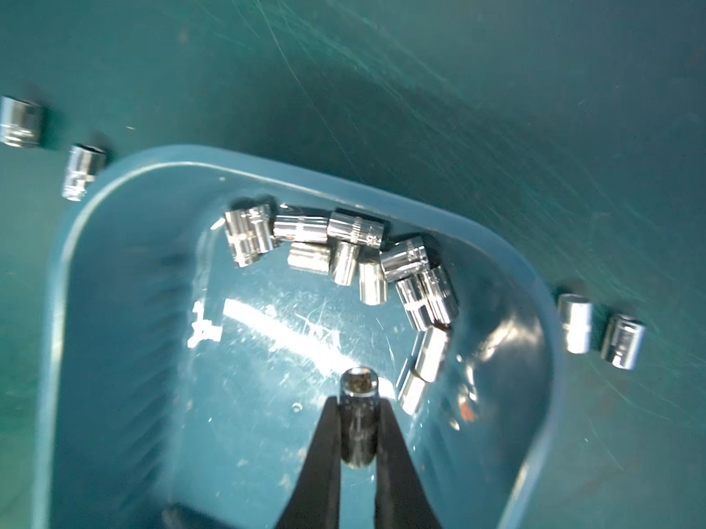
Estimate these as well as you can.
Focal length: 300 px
What is the distance between the camera and pixel (201,336)?
Answer:
Roughly 6.4in.
What is the distance between the camera and the small chrome socket seen at (359,383)?
Answer:
Roughly 3.6in.
What is the distance between the camera and pixel (266,512)?
Answer:
Roughly 7.2in.
What is the distance between the camera and pixel (606,22)?
Answer:
Roughly 5.1in.
What is the distance between the camera and pixel (388,454)?
Answer:
Roughly 2.9in.
What is the distance between the camera and pixel (580,371)?
Answer:
Roughly 6.3in.
Estimate the camera's range to pixel (318,402).
Answer:
Maybe 6.5in.
